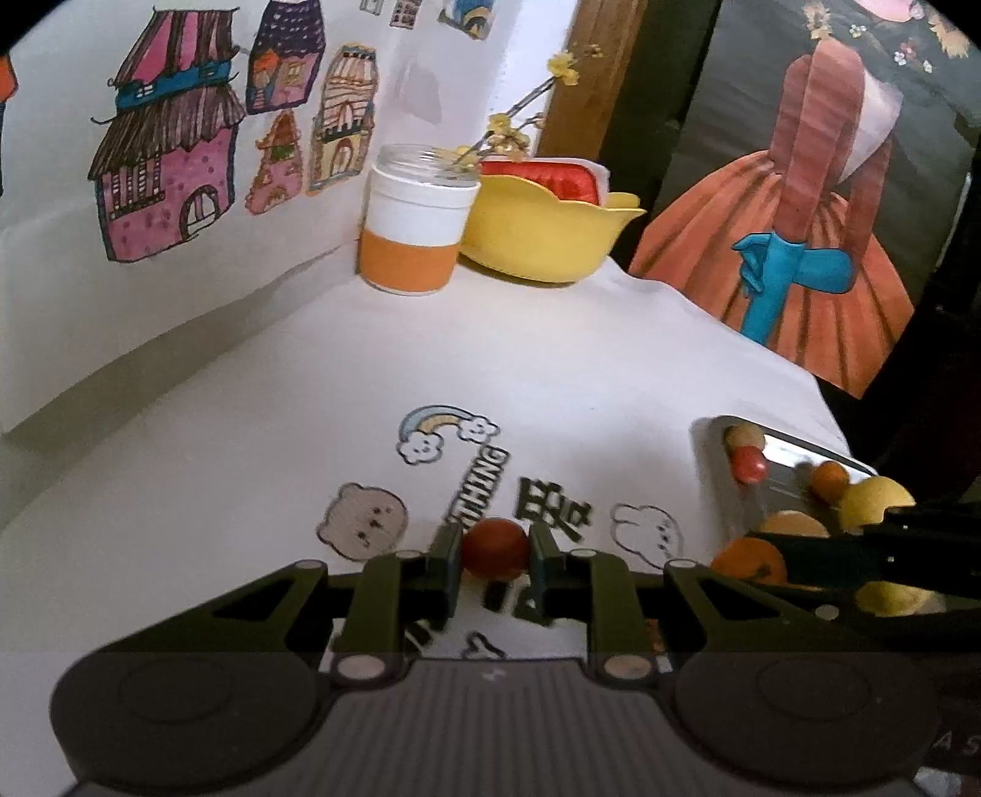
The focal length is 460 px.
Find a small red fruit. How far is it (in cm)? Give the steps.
Position in the image: (495, 546)
Opposite edges: (495, 517), (495, 580)
Span in pixels = 580 - 517 = 63 px
True span ≈ 2.2 cm
Depth = focal length × true span / span in pixels = 460 × 2.2 / 63 = 16.1 cm
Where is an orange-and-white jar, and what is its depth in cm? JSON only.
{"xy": [417, 227], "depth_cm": 30.2}
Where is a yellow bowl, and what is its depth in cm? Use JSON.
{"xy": [552, 236], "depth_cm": 36.0}
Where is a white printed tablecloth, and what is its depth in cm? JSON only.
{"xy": [552, 368], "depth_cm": 31.0}
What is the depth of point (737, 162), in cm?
59.0
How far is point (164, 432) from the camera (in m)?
0.175
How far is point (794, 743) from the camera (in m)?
0.034
